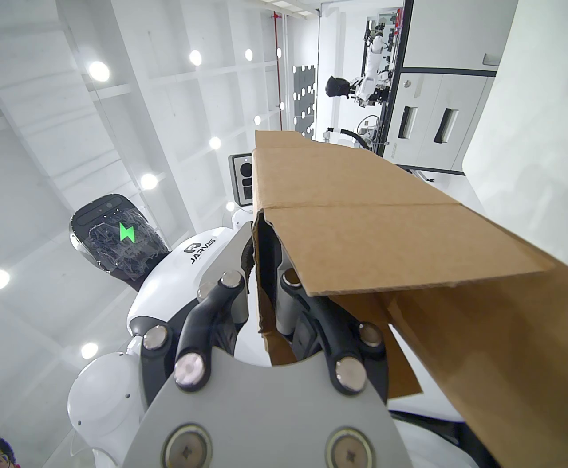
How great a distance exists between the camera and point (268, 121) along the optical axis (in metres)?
7.22

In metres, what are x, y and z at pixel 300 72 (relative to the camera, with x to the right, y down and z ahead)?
(0.805, -5.243, 7.153)

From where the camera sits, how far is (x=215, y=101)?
4809mm

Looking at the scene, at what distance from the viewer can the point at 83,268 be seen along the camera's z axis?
9.304 ft

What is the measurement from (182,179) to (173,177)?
24.2 centimetres

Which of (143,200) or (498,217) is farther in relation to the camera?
(143,200)

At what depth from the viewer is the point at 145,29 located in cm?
309.9

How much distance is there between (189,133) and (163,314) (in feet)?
15.60

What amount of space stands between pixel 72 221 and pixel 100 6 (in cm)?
401.6

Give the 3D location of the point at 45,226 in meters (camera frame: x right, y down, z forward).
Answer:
(-2.740, 0.023, 2.370)

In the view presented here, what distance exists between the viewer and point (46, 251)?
2.42 meters

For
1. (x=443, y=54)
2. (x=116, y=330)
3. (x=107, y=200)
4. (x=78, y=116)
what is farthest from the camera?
(x=116, y=330)

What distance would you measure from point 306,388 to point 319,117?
8489 millimetres

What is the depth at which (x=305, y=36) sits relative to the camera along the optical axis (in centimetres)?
674.0

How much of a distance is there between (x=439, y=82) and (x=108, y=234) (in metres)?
1.07

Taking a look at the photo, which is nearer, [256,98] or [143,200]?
[143,200]

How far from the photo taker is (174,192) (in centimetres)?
405.6

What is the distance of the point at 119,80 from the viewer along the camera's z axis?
301.9 centimetres

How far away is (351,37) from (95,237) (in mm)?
8518

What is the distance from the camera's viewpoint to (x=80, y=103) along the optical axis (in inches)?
92.24

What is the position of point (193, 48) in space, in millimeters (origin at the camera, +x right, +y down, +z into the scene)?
(-1636, -3467, 4018)

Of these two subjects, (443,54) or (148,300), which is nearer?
(148,300)

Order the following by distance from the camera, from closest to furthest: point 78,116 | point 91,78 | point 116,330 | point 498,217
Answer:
1. point 498,217
2. point 78,116
3. point 91,78
4. point 116,330
